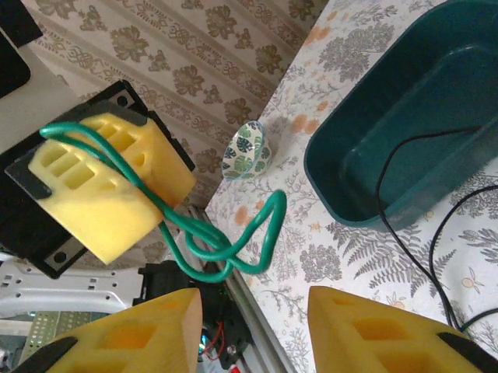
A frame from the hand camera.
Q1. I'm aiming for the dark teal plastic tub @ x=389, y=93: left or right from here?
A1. To line up with the dark teal plastic tub @ x=389, y=93, the gripper must shift right.

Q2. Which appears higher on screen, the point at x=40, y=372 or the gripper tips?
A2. In the frame, the gripper tips appear higher than the point at x=40, y=372.

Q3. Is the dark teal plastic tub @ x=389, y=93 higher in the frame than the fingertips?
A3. Yes.

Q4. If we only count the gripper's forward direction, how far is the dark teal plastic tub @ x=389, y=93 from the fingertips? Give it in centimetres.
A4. The fingertips would draw even with the dark teal plastic tub @ x=389, y=93 after a forward move of 31.9 centimetres.

